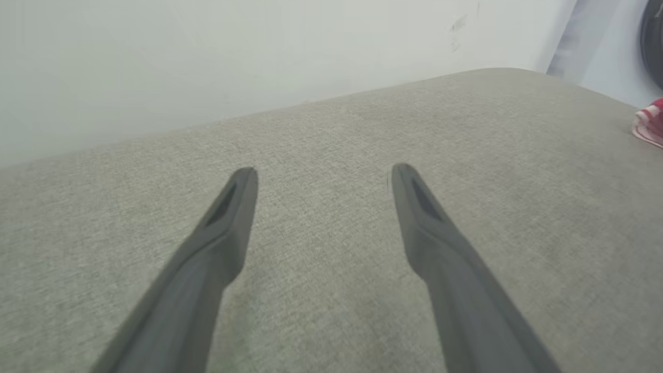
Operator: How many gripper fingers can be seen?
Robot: two
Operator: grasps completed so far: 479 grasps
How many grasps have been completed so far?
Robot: So far, 479 grasps have been completed.
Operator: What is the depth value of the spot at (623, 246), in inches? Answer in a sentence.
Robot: I'd estimate 7 in.
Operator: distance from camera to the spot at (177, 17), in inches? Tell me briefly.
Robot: Close to 15 in.
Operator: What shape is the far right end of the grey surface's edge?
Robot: It curves round in a smooth, rounded corner.
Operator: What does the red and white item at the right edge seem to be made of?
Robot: fabric
